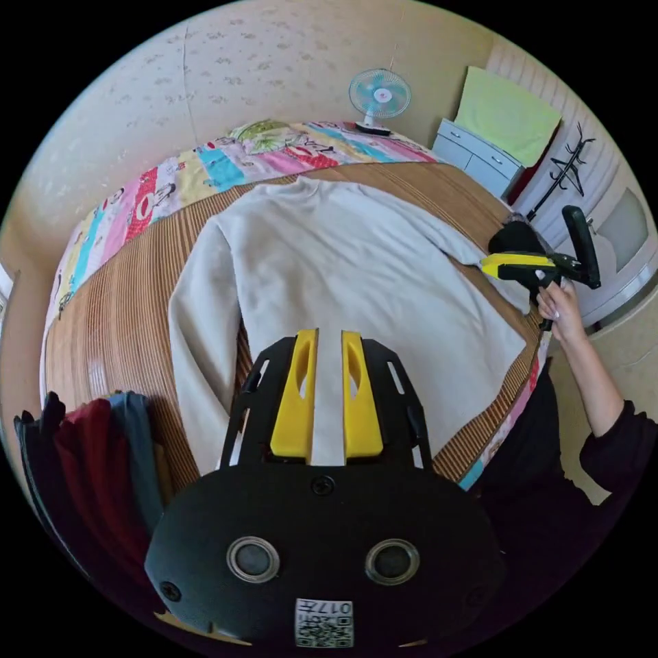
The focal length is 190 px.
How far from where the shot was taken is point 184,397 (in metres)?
0.208

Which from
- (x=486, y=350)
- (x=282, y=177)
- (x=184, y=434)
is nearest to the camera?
(x=184, y=434)

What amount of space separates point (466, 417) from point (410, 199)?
0.572m

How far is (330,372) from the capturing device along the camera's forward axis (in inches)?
9.66

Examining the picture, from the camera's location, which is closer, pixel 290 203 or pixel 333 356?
pixel 333 356

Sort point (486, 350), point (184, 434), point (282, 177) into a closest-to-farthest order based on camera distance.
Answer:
point (184, 434), point (486, 350), point (282, 177)

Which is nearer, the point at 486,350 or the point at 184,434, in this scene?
the point at 184,434

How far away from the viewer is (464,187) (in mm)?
581

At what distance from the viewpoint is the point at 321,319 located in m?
0.273

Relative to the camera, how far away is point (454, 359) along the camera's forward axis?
28.1 cm

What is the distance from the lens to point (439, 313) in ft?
0.999

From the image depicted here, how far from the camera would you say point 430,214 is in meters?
0.413

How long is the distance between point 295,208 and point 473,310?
1.405 ft

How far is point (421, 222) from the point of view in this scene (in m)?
0.384

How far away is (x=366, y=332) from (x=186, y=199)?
0.629 m

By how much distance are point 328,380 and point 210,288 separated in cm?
22.2

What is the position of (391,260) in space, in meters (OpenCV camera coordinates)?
(0.114, -0.138, 0.337)

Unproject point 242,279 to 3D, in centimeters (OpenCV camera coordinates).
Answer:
(-13.0, -8.1, 26.3)

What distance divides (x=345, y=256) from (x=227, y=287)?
203 millimetres

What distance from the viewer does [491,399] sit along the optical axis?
260 mm

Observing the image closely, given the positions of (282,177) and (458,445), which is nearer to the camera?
(458,445)

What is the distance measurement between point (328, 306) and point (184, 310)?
0.747 ft

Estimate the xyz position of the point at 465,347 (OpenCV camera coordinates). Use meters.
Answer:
(0.237, 0.021, 0.291)
